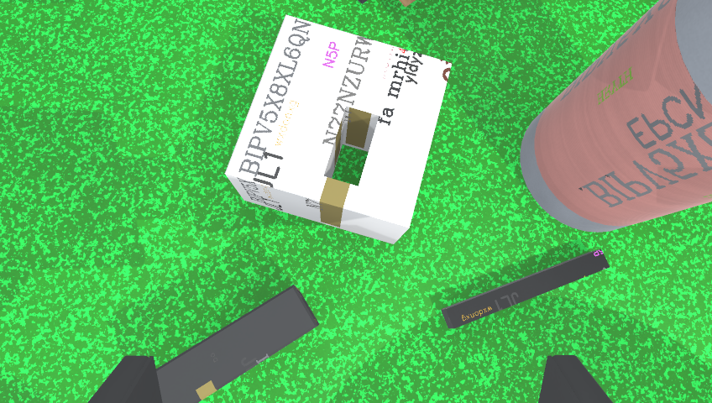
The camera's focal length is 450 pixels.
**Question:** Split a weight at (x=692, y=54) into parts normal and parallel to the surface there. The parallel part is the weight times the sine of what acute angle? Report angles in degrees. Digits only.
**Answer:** 90

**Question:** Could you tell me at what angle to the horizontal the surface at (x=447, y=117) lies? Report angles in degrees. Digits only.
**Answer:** 0

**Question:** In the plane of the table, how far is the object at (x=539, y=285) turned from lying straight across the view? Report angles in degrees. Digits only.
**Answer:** 20

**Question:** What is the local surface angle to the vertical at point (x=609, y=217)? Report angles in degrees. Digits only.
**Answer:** 0

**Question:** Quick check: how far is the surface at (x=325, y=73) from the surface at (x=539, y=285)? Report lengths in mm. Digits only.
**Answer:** 122

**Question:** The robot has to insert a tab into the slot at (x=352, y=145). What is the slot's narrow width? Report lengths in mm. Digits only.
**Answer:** 13

